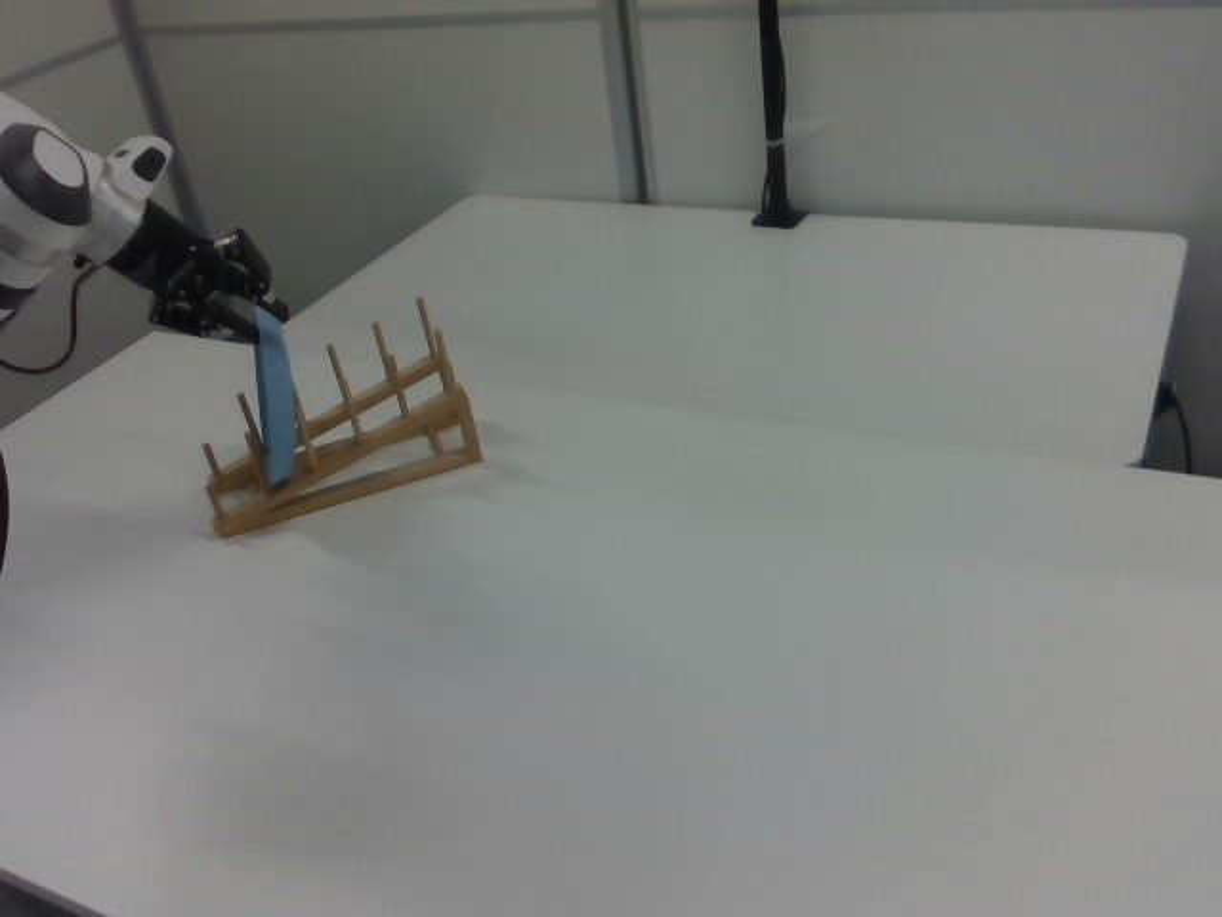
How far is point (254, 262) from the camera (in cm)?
114.3
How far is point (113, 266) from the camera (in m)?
1.09
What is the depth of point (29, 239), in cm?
93.4
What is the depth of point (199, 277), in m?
1.13
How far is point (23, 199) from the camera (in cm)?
91.7
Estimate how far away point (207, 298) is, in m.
1.16
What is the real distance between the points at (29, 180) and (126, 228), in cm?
13.9
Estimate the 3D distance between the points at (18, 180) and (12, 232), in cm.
4.1
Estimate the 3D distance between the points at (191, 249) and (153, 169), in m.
0.08
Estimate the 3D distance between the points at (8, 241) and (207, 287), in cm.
23.0
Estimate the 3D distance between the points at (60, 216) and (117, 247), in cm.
12.5
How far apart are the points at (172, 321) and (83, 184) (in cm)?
23.3
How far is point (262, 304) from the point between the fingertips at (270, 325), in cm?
4.1
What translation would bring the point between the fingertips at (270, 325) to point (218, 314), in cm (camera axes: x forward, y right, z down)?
-2.4, -4.6, -0.9
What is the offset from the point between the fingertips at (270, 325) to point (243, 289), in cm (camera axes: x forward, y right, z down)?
-5.8, -1.0, -3.0
